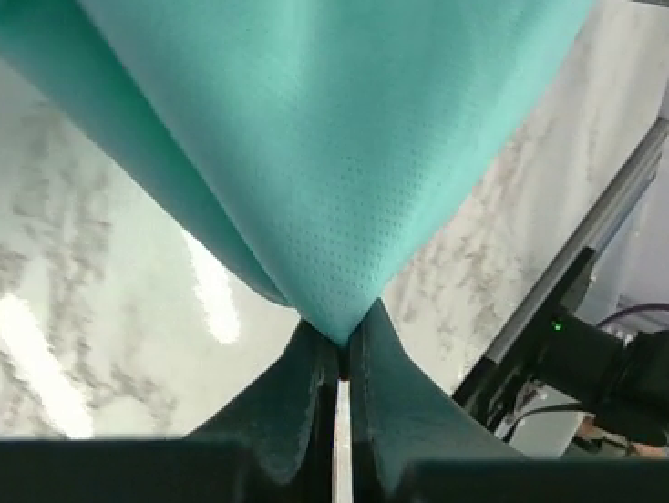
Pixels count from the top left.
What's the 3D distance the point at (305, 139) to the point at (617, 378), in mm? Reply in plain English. The vector from the point at (305, 139) to the point at (617, 378) has a length of 498 millimetres.
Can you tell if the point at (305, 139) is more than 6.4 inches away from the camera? No.
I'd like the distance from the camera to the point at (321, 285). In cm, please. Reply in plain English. From the viewpoint of this photo, the point at (321, 285) is 11.8 centimetres away.
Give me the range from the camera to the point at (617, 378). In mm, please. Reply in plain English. The point at (617, 378) sits 551 millimetres from the camera.
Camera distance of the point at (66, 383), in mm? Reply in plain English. The point at (66, 383) lies at roughly 187 millimetres from the camera.
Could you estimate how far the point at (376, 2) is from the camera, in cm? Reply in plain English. In camera coordinates, the point at (376, 2) has a depth of 13.7 centimetres.
